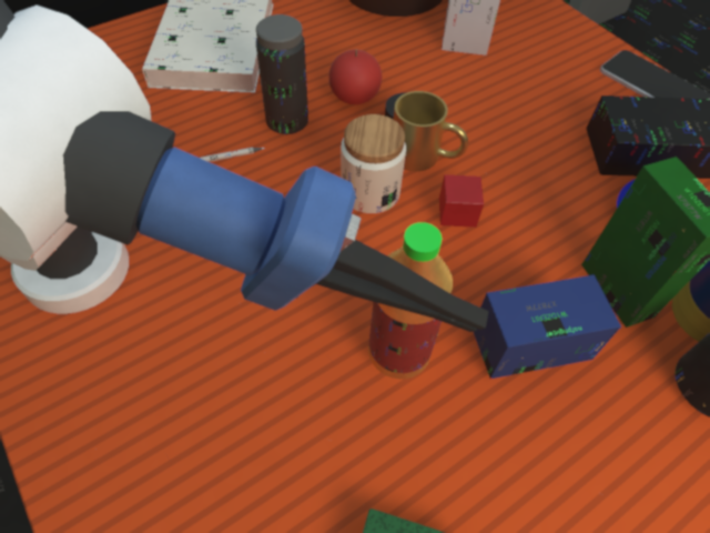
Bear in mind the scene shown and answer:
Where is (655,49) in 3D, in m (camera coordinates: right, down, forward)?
(1.220, -0.882, 2.310)

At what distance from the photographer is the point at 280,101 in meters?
0.751

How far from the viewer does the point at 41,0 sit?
1700mm

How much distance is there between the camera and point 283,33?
2.256ft

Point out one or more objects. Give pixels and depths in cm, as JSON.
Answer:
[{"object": "box", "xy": [545, 325], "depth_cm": 55.6}, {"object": "jar", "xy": [374, 161], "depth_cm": 65.1}, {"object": "phone", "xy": [649, 78], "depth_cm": 88.9}, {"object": "block", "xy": [460, 201], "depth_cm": 68.5}]

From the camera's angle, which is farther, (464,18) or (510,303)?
(464,18)

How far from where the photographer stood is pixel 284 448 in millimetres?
559

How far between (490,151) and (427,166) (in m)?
0.101

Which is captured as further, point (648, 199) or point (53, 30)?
point (648, 199)

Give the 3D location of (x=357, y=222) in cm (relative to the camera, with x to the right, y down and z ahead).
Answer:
(0.1, -2.3, 30.3)

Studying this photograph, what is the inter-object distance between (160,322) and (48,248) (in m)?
0.140

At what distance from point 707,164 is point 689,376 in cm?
33.1

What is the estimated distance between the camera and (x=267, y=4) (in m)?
0.943

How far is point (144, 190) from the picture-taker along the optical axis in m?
0.290

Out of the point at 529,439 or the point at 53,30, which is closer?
the point at 53,30

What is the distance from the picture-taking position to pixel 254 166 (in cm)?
77.1

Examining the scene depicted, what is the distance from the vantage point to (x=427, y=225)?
46.0 cm

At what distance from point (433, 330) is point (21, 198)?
1.183 feet
